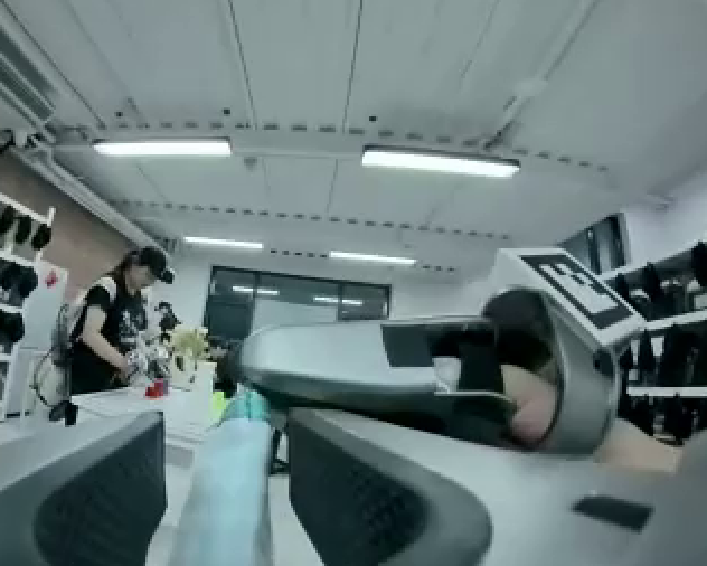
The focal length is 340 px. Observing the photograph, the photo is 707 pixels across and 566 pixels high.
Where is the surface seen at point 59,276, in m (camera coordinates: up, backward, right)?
(0.006, -2.412, -2.744)

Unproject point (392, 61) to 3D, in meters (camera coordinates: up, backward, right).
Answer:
(1.406, -2.016, 0.334)

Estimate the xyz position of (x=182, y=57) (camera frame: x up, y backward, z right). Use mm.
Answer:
(1560, -1797, -1063)

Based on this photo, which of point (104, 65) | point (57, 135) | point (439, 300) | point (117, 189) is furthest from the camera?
point (439, 300)

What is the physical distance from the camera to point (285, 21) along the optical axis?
5.391 feet

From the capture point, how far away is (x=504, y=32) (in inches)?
69.19

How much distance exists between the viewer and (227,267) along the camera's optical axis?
5.385 m

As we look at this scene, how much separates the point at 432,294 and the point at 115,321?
5.422 m

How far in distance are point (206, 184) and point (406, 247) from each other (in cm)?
299.5

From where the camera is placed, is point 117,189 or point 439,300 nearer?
point 117,189

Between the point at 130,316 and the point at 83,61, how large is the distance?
6.514 ft

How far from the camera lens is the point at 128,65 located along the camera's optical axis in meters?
1.772

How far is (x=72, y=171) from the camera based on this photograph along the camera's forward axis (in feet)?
10.214

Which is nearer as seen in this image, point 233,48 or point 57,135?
point 233,48

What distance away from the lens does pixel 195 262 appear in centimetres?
505.5

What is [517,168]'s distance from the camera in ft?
8.462

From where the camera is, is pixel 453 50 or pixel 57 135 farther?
pixel 57 135

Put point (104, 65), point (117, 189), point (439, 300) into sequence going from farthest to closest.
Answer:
point (439, 300) > point (117, 189) > point (104, 65)

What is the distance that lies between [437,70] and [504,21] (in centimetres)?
53.6

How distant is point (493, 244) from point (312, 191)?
2.885 m

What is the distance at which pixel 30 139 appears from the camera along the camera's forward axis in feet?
6.286

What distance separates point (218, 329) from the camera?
204.32 inches

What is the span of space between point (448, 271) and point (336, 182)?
335.9 centimetres
